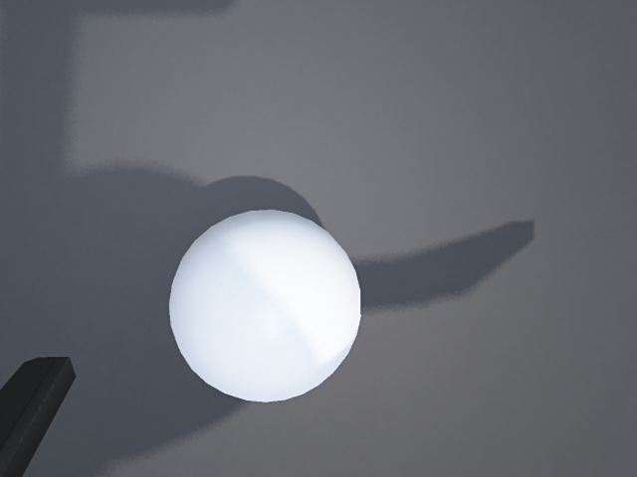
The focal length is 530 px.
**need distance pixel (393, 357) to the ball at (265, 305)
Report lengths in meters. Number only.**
0.062

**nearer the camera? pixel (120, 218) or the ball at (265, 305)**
ball at (265, 305)

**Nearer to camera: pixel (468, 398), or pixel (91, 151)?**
pixel (91, 151)

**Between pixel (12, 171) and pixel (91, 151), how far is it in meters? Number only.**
0.017

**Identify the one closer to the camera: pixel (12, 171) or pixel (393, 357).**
pixel (12, 171)

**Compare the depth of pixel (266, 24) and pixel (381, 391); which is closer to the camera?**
pixel (266, 24)

